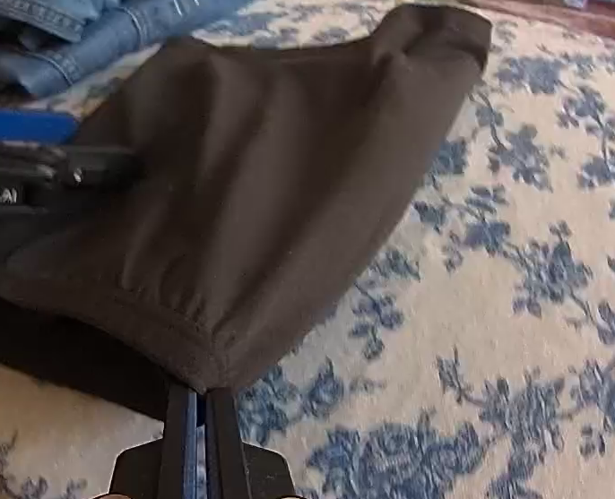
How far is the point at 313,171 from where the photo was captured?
0.725ft

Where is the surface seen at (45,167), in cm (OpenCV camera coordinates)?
(-9.5, -3.1, 18.4)

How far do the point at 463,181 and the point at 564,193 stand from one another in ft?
0.17

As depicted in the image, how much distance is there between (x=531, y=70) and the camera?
351mm

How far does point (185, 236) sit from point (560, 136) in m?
0.22

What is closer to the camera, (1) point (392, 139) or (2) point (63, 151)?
(2) point (63, 151)

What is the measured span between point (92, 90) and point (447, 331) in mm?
285

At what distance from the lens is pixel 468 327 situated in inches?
7.59

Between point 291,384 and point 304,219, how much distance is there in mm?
58

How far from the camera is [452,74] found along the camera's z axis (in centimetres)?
28.8

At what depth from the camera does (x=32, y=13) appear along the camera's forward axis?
29.9 centimetres

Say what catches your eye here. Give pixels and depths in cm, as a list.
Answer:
- bed (614, 291): 20.2 cm

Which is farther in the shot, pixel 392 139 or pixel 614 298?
pixel 392 139

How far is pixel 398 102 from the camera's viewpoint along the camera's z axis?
250 millimetres

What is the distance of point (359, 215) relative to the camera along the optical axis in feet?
0.67

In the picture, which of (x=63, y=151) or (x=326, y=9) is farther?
(x=326, y=9)

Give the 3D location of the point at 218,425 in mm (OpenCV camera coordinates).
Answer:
(-16, 33, 101)

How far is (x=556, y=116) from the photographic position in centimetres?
30.4
